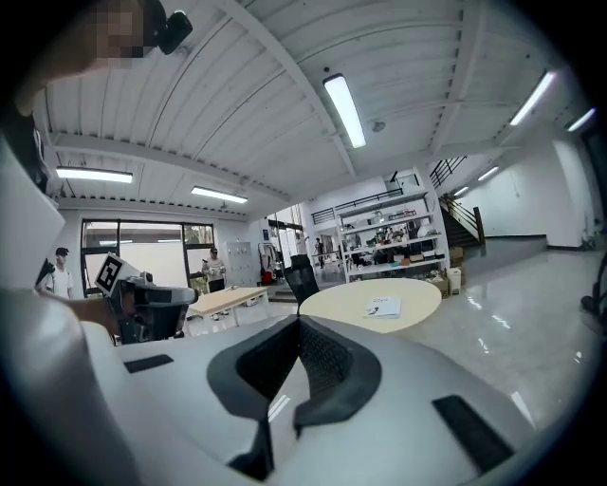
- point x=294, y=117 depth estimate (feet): 4.9
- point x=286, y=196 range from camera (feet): 12.9
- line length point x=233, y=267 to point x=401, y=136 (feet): 16.0
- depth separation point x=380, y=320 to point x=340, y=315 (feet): 0.6
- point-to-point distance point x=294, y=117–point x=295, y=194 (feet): 8.0
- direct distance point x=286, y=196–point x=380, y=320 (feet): 12.7
